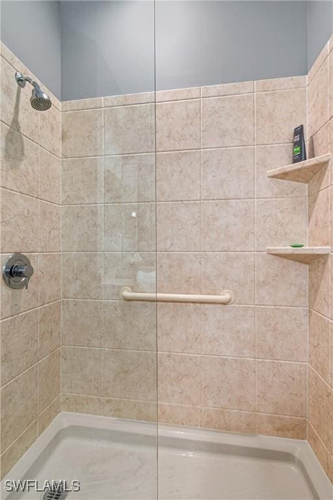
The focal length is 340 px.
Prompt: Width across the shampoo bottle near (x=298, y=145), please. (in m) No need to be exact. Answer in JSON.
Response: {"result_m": 0.06}

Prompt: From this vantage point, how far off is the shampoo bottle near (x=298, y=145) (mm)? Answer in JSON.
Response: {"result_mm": 1850}

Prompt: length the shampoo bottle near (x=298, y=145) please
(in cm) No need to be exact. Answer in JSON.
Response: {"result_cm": 20}

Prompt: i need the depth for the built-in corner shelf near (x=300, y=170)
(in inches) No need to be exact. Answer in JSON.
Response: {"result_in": 69}

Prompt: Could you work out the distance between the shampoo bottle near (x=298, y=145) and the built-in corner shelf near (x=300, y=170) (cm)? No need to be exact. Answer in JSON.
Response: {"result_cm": 18}

